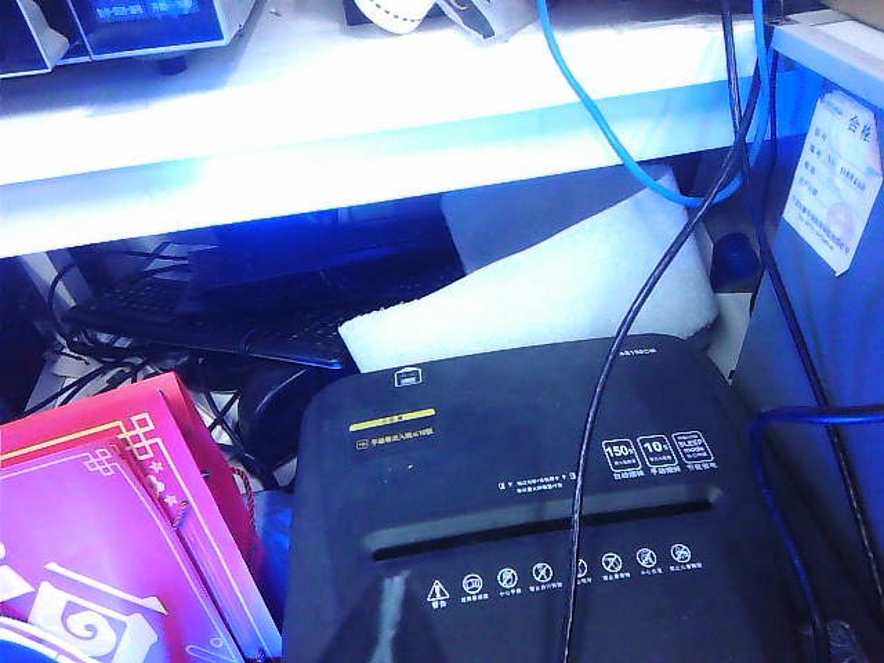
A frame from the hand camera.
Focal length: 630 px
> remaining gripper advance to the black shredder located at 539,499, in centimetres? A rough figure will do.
25
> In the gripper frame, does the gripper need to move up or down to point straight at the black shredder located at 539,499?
down
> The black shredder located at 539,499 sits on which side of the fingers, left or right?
right
